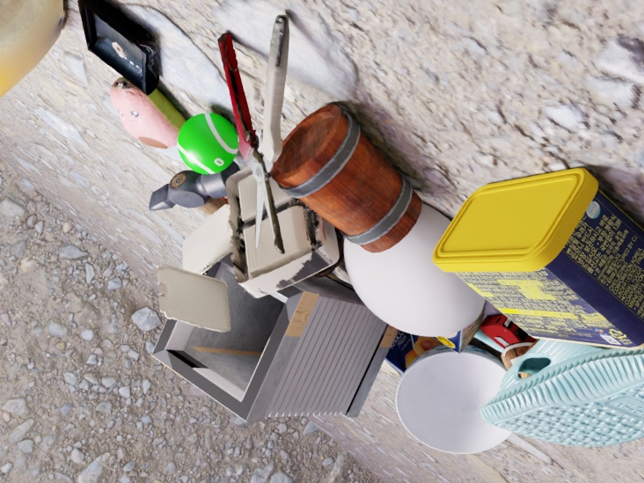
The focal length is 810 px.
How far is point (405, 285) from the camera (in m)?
0.829
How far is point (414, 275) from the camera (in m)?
0.730
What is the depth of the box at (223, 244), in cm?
77.7
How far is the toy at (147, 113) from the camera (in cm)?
94.2
